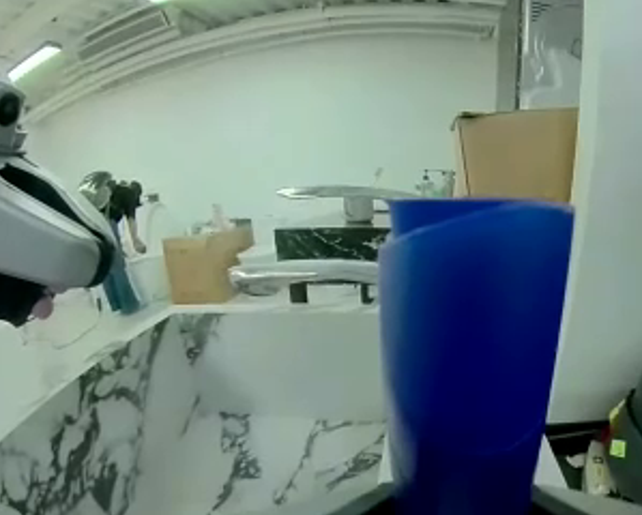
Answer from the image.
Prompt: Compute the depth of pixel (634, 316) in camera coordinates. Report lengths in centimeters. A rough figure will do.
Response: The camera is 45 centimeters from pixel (634, 316).

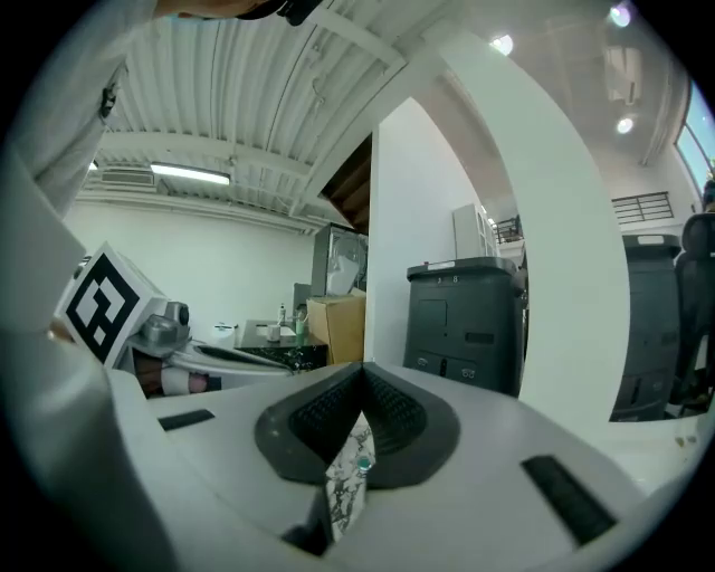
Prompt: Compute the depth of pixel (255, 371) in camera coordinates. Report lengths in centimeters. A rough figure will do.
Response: The camera is 11 centimeters from pixel (255, 371).

